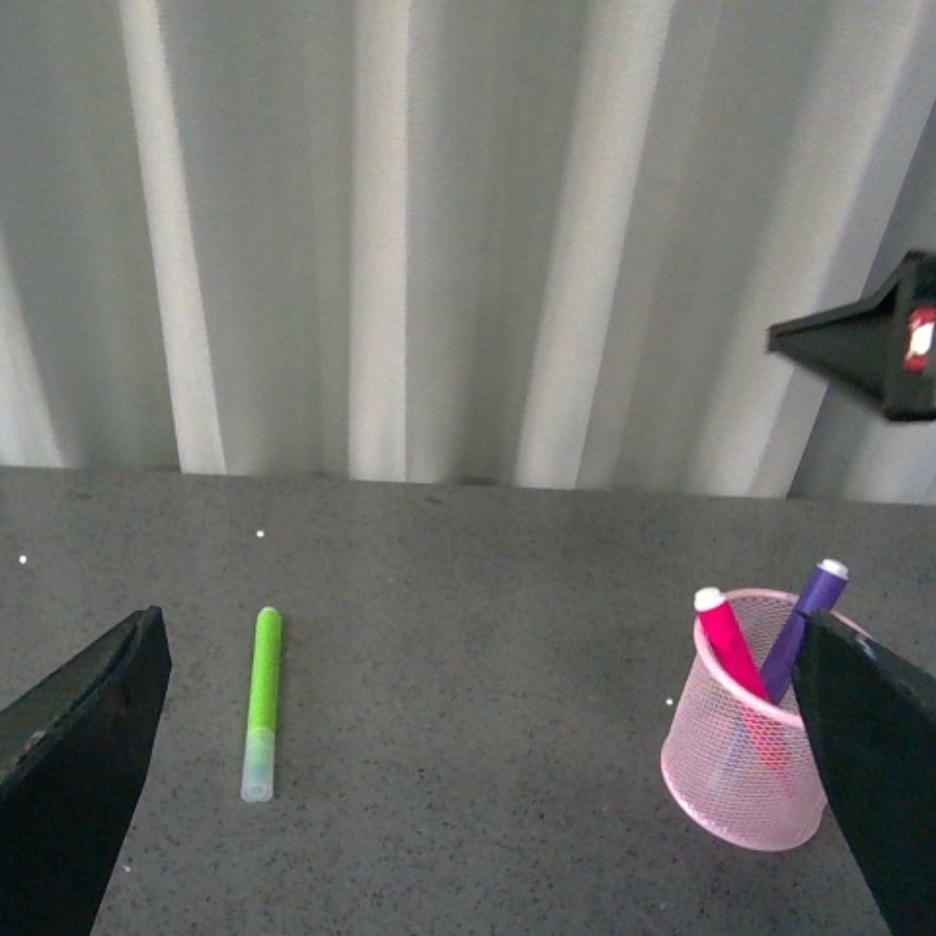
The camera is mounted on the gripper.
Is the purple pen at 829,576 located at the right of the gripper, in this picture? Return a boolean. true
Please state the horizontal and vertical adjustment that aligns the gripper's axis with the green marker at 262,702. Say it as you would aloud. left by eighty-eight millimetres and down by two hundred fifty-nine millimetres
Give me the range from the camera to the purple pen at 829,576. Say it as you would aloud. three hundred fifty-four millimetres
For this image, determine the depth of the green marker at 262,702. Say it as you would aloud. four hundred thirty-nine millimetres
